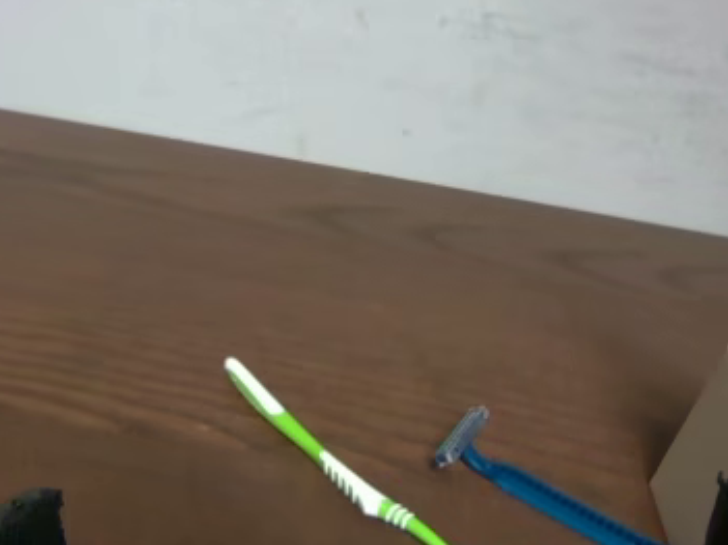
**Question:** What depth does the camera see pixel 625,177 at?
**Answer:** approx. 607 millimeters

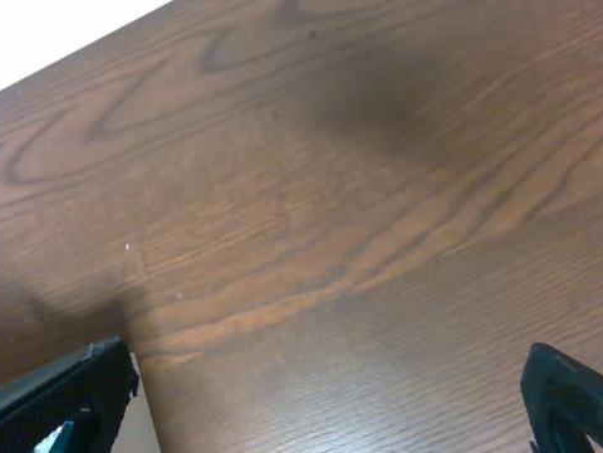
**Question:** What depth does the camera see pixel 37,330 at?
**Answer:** approx. 396 millimeters

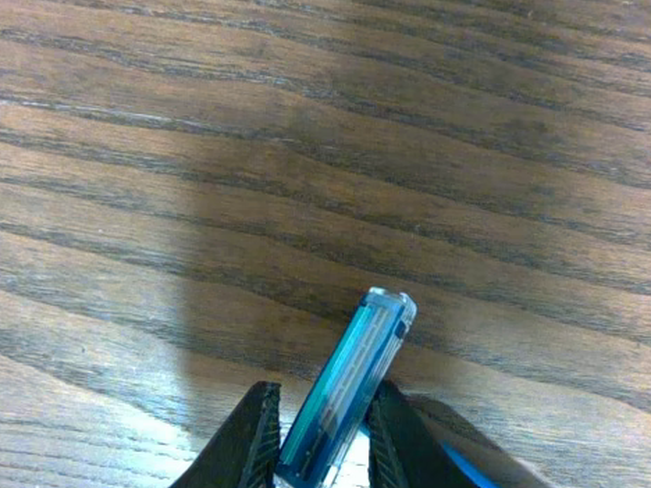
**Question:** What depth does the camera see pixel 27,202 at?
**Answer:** approx. 98 millimeters

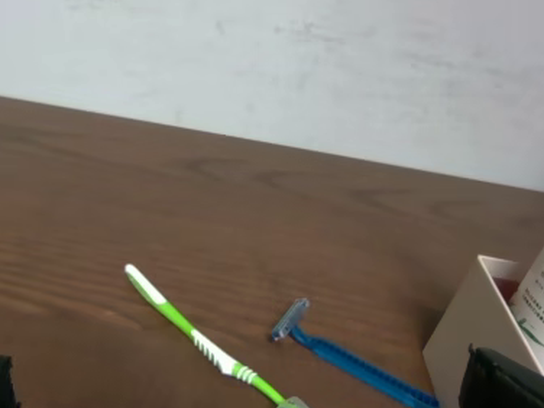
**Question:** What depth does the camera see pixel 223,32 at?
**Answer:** approx. 553 millimeters

